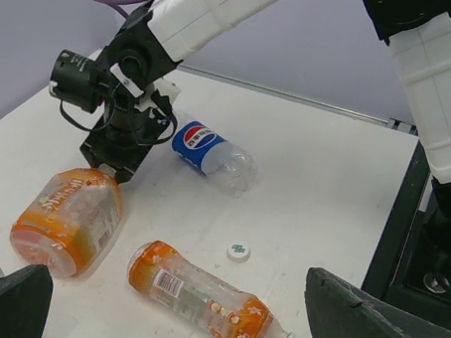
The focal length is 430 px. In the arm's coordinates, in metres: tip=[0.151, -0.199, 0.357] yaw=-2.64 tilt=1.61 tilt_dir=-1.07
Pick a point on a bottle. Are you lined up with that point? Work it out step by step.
Bottle: pixel (221, 309)
Spot straight below the gripper: below the image
Error right in the image ~ 0.028 m
Error up in the image ~ 0.158 m
Image right, in the arm's axes = (cos(yaw), sin(yaw)) = (cos(-2.64), sin(-2.64)) = (-0.877, -0.481)
Image up, in the arm's axes = (-sin(yaw), cos(yaw)) = (0.481, -0.877)
Move = error right * image right + error up * image up = 0.028 * (-0.877, -0.481) + 0.158 * (0.481, -0.877) = (0.051, -0.152) m
Target = tip + move = (0.151, -0.199) + (0.051, -0.152) = (0.202, -0.351) m
Length of the move = sqrt(0.051**2 + (-0.152)**2) = 0.160 m
Lined up (within 0.02 m)? 0.160 >= 0.02, so no
